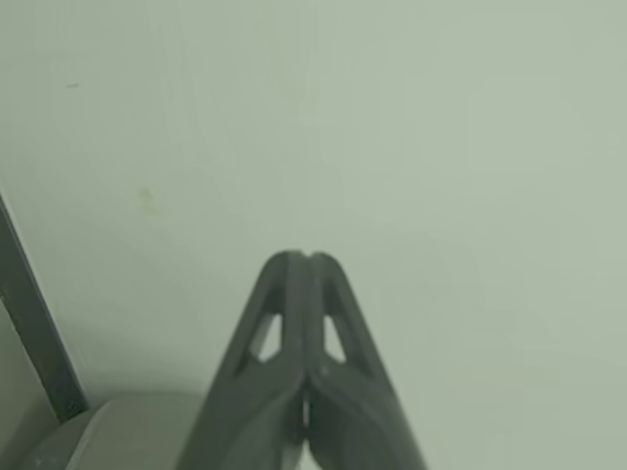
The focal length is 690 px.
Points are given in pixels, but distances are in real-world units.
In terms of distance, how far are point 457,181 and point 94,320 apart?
44.3cm

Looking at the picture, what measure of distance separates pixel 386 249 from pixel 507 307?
0.14 meters

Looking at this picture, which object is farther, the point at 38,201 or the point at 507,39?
the point at 38,201

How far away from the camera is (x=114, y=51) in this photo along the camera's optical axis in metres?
0.62

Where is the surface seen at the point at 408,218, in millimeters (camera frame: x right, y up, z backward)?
(95, 16, -672)

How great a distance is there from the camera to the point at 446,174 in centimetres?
64.5

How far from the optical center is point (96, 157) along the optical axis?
2.215 feet

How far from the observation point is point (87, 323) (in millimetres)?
790

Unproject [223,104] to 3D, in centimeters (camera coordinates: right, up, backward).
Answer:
(-8.2, 12.1, -63.3)

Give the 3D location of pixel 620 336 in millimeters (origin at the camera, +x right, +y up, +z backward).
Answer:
(323, -106, -711)

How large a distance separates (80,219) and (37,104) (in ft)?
0.42

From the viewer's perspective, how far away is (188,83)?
24.62 inches

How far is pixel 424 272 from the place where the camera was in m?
0.70

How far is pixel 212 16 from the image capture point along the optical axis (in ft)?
1.94

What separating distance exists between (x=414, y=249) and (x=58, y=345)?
1.466ft

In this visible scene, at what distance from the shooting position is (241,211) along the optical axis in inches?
27.15

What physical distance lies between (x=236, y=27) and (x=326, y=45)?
0.08 m

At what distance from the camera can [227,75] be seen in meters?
0.62

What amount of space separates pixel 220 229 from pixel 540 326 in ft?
1.15

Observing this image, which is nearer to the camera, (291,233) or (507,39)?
(507,39)
